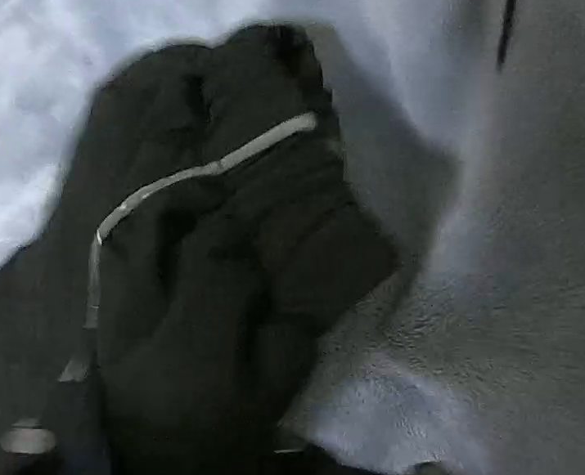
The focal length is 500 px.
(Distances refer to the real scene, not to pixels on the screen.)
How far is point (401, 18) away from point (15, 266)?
0.796 ft

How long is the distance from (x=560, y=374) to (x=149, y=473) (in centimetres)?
10.4

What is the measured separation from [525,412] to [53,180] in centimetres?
25.9

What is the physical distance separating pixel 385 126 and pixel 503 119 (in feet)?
0.133

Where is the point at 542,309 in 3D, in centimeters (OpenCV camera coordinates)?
(6.8, 1.9, 12.3)

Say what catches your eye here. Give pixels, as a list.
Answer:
- bunched cuff (219,260)

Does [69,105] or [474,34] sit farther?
[69,105]

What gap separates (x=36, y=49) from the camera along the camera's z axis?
28.6cm

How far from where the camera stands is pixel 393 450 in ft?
0.471

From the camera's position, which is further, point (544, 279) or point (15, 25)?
point (15, 25)

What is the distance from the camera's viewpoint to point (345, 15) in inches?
6.35

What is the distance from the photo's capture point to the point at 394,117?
0.513 ft

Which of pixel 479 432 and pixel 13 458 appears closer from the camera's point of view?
pixel 13 458

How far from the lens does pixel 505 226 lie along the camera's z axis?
5.12 inches

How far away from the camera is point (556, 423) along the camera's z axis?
11.6 cm

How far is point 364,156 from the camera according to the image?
0.161m

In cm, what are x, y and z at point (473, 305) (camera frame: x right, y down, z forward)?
(5.1, 1.9, 13.4)

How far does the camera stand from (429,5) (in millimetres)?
139
